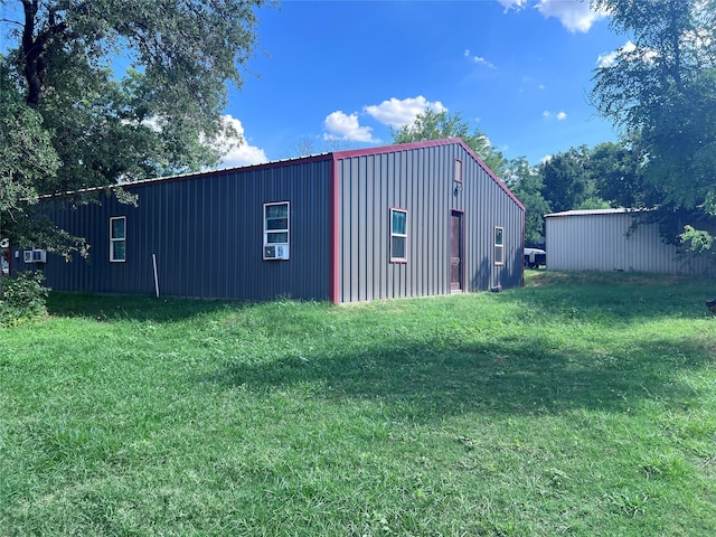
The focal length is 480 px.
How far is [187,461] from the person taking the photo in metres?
2.90

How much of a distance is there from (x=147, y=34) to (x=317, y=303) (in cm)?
564

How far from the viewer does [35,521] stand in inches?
92.5

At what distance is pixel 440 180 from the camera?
479 inches

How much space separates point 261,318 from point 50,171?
158 inches

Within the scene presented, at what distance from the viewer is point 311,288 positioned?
9375 millimetres

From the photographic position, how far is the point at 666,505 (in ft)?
8.04

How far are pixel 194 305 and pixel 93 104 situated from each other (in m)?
6.41

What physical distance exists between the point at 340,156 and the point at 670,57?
5.31 metres

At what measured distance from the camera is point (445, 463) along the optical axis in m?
2.86

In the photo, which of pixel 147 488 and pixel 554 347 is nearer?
pixel 147 488

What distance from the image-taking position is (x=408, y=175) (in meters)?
11.1

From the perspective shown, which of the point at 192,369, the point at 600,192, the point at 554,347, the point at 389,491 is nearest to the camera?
the point at 389,491

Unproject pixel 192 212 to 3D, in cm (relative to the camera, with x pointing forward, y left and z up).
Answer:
(1111, 381, 130)

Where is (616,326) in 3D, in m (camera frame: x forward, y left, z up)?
(7.93, -4.27, -0.95)

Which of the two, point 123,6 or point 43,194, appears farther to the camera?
point 43,194

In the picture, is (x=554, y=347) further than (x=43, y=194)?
No

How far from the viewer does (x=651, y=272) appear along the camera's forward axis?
18.3 m

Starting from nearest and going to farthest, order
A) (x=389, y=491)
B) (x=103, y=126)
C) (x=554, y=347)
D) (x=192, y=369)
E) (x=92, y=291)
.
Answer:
(x=389, y=491) → (x=192, y=369) → (x=554, y=347) → (x=103, y=126) → (x=92, y=291)

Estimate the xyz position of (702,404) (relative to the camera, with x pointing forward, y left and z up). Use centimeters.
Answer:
(403, -288, -114)

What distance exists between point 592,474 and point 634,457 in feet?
1.45

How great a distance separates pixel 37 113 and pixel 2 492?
6.87m

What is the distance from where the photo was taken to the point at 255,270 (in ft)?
33.2
